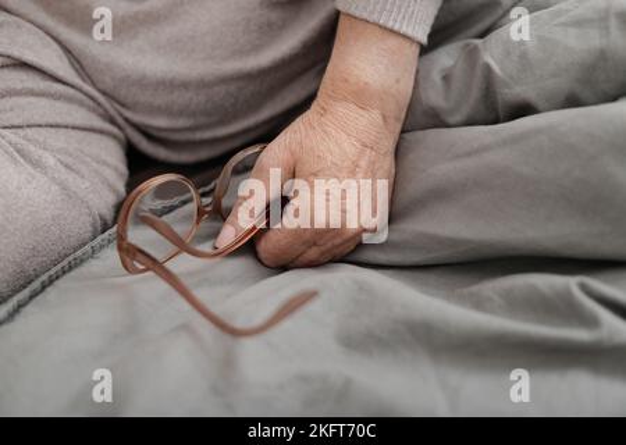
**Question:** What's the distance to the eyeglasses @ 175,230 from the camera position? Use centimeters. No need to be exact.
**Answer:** Roughly 56 cm.

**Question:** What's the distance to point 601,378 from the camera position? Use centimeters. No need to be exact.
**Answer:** Roughly 46 cm.

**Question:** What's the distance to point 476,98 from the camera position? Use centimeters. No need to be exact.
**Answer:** Roughly 55 cm.

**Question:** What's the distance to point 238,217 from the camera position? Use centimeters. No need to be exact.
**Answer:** Roughly 53 cm.

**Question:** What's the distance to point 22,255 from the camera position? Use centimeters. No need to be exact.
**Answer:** Roughly 52 cm.

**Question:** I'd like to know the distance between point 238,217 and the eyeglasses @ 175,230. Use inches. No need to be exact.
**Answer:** Roughly 2 in.

